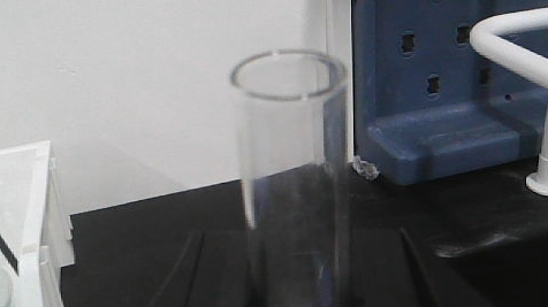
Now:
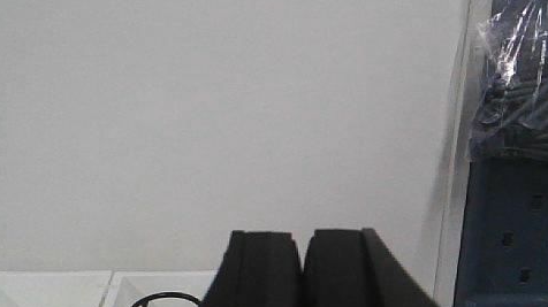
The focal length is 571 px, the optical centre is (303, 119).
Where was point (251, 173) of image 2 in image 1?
[43, 1]
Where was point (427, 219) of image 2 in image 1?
[307, 34]
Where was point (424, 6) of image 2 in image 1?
out of view
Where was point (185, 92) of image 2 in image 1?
out of view
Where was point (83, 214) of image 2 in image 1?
out of view
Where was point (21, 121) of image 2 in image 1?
out of view
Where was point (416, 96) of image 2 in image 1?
out of view
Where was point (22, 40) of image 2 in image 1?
out of view
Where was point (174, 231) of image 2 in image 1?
out of view
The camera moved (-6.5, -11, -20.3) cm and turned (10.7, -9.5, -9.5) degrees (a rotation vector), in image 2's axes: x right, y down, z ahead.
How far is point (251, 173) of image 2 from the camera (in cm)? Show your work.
In image 1: (43, 1)
Lens distortion: small
Corrected for the turn = (43, 1) rotated by (-10.7, 9.5, 9.5) degrees = (167, 82)
Disparity in y = 82 − 173 = -91 px
Pixels from centre = 82 − 119 = -37 px
Depth = (focal length × move down − pixels from centre × move ahead) ÷ disparity = (571 × (-11) − (-37) × (-20.3)) ÷ (-91) = (-6281 − 751.1) ÷ (-91) = -7032.1 ÷ (-91) = 77.3 cm
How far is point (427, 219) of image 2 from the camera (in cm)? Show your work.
In image 1: (307, 34)
Lens distortion: small
Corrected for the turn = (307, 34) rotated by (-10.7, 9.5, 9.5) degrees = (407, 150)
Disparity in y = 150 − 219 = -69 px
Pixels from centre = 150 − 119 = 31 px
Depth = (focal length × move down − pixels from centre × move ahead) ÷ disparity = (571 × (-11) − 31 × (-20.3)) ÷ (-69) = (-6281 − (-629.3)) ÷ (-69) = -5651.7 ÷ (-69) = 81.9 cm
